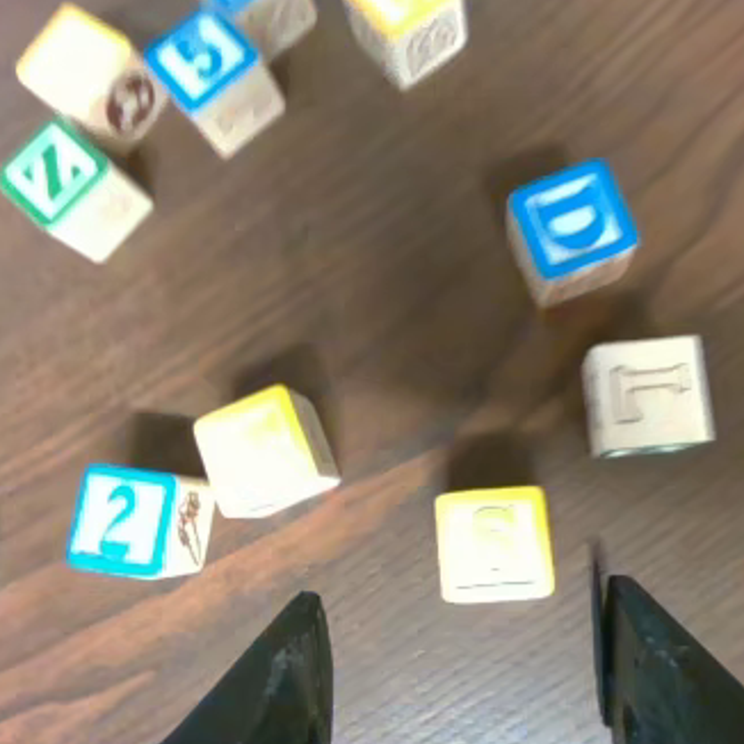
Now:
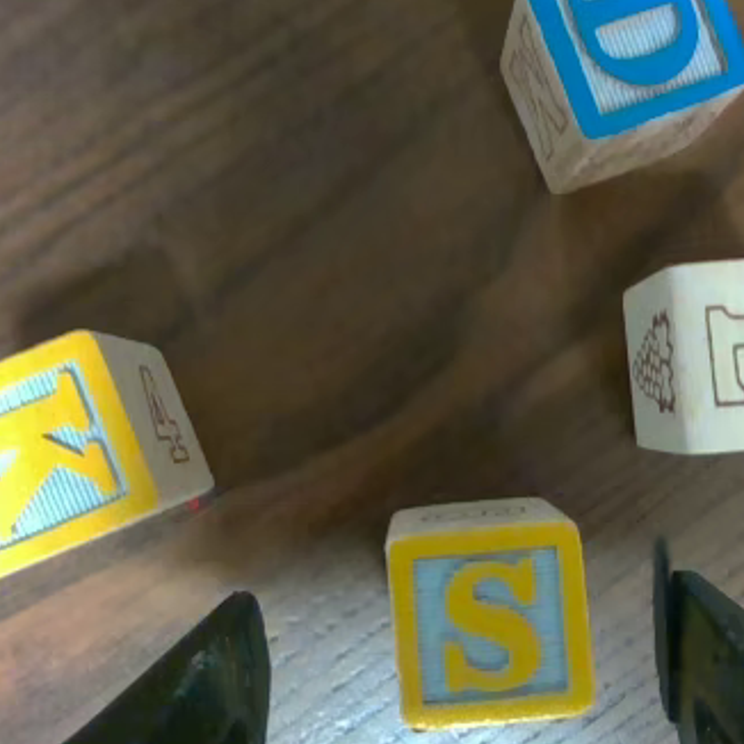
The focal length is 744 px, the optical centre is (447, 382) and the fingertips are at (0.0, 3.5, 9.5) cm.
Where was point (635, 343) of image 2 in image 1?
[587, 392]
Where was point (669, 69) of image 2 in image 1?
[590, 240]
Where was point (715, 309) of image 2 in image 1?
[617, 369]
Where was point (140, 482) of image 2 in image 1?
[302, 478]
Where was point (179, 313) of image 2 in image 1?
[322, 382]
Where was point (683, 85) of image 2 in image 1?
[598, 248]
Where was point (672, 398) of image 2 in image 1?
[597, 420]
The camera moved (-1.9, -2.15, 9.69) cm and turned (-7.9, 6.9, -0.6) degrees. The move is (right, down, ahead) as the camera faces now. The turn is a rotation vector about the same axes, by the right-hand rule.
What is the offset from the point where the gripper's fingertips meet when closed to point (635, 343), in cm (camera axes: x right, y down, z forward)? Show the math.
In image 1: (587, 392)
Lens distortion: small
Corrected for the turn = (587, 392) rotated by (7.9, -6.9, 0.6) degrees = (497, 290)
Parallax in x = 497 - 635 = -138 px
Pixels from centre = 497 - 447 = 50 px
Depth = (focal length · move right - pixels from centre · move ahead) / parallax = (744 · (-1.9) - 50 · 9.69) / (-138) = (-1413.6 - 484.5) / (-138) = -1898.1 / (-138) = 13.8 cm
Right of the camera = (x - centre x) · depth / focal length = (635 - 447) · 13.8 / 744 = 3.5 cm
Down from the camera = (y - centre y) · depth / focal length = (343 - 382) · 13.8 / 744 = -0.7 cm
From the fingertips = (right, down, depth) - fingertips = (3.5, -0.7, 13.8) - (0.0, 3.5, 9.5) = (3.5, -4.2, 4.3) cm
Between the fingers? no
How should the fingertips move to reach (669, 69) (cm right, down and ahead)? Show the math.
In image 1: (590, 240)
Lens distortion: small
Corrected for the turn = (590, 240) rotated by (7.9, -6.9, 0.6) degrees = (504, 134)
Parallax in x = 504 - 669 = -165 px
Pixels from centre = 504 - 447 = 57 px
Depth = (focal length · move right - pixels from centre · move ahead) / parallax = (744 · (-1.9) - 57 · 9.69) / (-165) = (-1413.6 - 552.33) / (-165) = -1965.93 / (-165) = 11.9 cm
Right of the camera = (x - centre x) · depth / focal length = (669 - 447) · 11.9 / 744 = 3.6 cm
Down from the camera = (y - centre y) · depth / focal length = (69 - 382) · 11.9 / 744 = -5.0 cm
From the fingertips = (right, down, depth) - fingertips = (3.6, -5.0, 11.9) - (0.0, 3.5, 9.5) = (3.6, -8.5, 2.4) cm
Between the fingers? no
